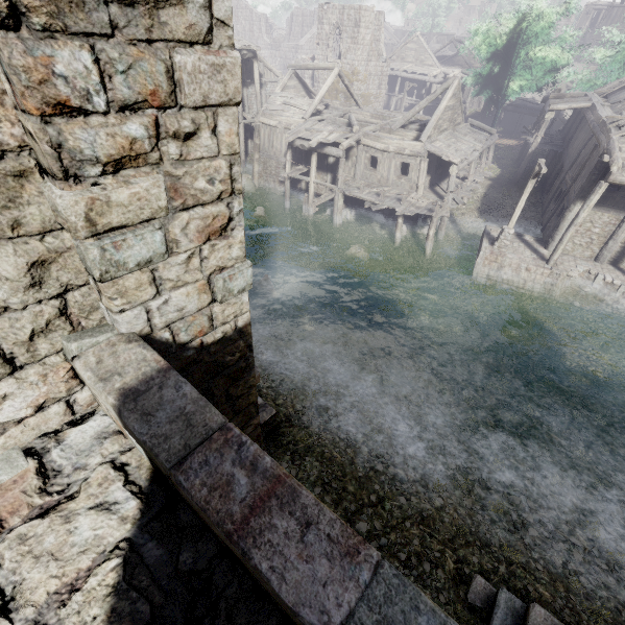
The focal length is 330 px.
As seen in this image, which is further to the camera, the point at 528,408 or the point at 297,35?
the point at 297,35

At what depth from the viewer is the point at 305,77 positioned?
4106cm

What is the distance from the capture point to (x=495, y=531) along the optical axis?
8.29m

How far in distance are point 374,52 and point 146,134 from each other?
4263 cm

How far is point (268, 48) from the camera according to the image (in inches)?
2248

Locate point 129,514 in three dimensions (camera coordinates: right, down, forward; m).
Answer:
(-1.34, 1.49, 2.45)

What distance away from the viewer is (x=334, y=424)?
425 inches

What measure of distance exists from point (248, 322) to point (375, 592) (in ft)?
9.18

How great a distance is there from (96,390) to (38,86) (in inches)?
70.7

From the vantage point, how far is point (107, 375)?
244 cm

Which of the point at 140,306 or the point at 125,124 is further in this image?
the point at 140,306

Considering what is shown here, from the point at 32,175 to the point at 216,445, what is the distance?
197 centimetres

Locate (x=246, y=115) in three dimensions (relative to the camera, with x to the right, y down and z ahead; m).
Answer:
(-6.12, -18.44, 31.85)

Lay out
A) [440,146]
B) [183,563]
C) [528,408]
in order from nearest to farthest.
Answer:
1. [183,563]
2. [528,408]
3. [440,146]

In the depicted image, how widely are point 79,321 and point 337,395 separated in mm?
10134

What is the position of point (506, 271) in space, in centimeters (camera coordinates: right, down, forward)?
(1099, -229, 1872)

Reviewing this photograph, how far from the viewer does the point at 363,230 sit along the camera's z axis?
78.3ft

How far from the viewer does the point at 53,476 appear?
2.63 m

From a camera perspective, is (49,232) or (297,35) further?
(297,35)

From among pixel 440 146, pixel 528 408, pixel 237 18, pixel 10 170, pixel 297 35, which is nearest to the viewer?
pixel 10 170

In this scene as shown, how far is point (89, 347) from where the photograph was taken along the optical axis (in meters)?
2.65

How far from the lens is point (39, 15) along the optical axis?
1.58 meters

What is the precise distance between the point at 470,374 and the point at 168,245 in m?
13.6
